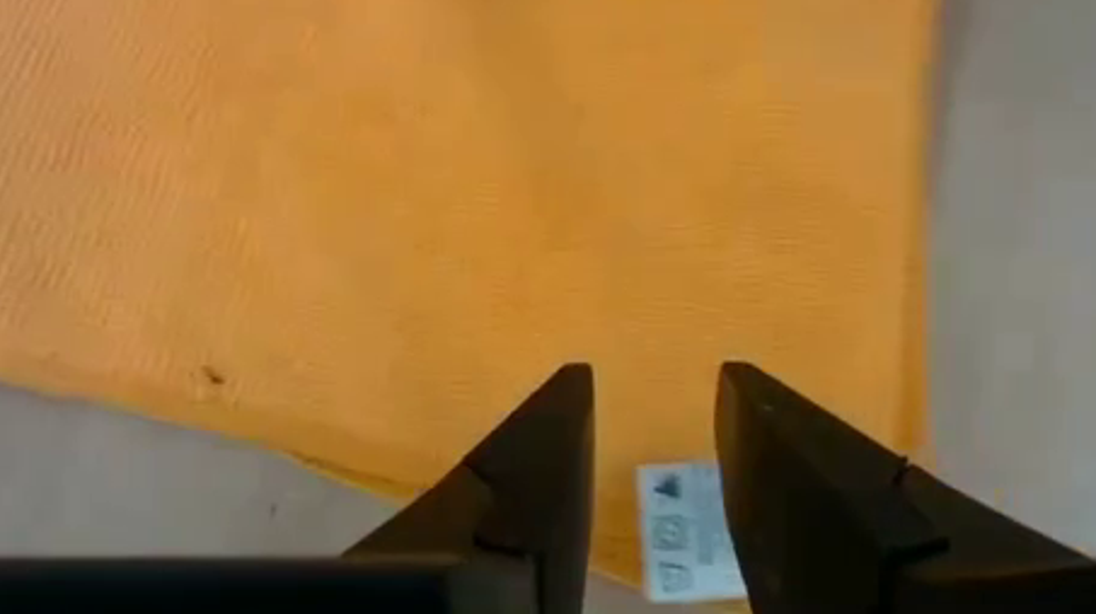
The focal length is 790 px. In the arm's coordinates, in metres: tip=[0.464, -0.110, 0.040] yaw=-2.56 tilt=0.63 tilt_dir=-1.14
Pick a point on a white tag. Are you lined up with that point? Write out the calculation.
White tag: pixel (683, 535)
Spot straight below the gripper: (606, 433)
Offset right in the image ≈ 0.014 m
Offset up in the image ≈ -0.019 m
Image right, in the arm's axes = (cos(yaw), sin(yaw)) = (cos(-2.56), sin(-2.56)) = (-0.836, -0.549)
Image up, in the arm's axes = (-sin(yaw), cos(yaw)) = (0.549, -0.836)
Move = offset right * image right + offset up * image up = 0.014 * (-0.836, -0.549) + (-0.019) * (0.549, -0.836) = (-0.022, 0.008) m
Goal = tip + move = (0.464, -0.110) + (-0.022, 0.008) = (0.442, -0.102) m
Length of the move = sqrt((-0.022)^2 + 0.008^2) = 0.023 m
Lined up (within 0.02 m)? 0.023 >= 0.02, so no
